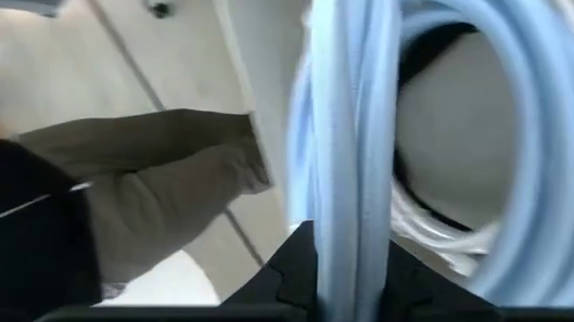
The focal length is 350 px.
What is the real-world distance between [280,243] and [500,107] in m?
1.68

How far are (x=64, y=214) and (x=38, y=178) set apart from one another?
0.07 m

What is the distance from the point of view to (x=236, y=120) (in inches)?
32.60

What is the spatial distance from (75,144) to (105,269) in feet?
0.73

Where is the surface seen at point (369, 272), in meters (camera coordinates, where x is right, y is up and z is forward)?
(0.017, -0.023, 0.071)

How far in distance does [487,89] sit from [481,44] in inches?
0.83

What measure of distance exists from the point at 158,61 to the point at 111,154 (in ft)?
4.01

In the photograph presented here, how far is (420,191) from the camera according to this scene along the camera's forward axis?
198 mm

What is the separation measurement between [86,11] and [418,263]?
2369mm

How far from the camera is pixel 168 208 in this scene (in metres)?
0.63

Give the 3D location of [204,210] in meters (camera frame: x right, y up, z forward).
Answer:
(-0.163, -0.099, 0.692)

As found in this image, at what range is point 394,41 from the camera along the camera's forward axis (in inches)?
3.01

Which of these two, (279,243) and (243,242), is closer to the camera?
(279,243)

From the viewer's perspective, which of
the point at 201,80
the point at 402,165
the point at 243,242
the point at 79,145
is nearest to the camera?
the point at 402,165

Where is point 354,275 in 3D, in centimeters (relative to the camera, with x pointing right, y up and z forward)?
(1.4, -2.4, 7.0)

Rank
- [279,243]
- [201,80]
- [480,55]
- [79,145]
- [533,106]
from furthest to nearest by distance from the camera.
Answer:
[279,243]
[201,80]
[79,145]
[480,55]
[533,106]

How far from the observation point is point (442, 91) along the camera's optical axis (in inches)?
7.04

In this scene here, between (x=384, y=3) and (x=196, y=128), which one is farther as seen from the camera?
(x=196, y=128)

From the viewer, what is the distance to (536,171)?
0.11 meters

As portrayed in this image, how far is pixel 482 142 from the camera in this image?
174mm

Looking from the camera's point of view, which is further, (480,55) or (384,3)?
(480,55)

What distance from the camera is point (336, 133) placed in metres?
0.07

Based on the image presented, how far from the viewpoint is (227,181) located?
0.73 metres
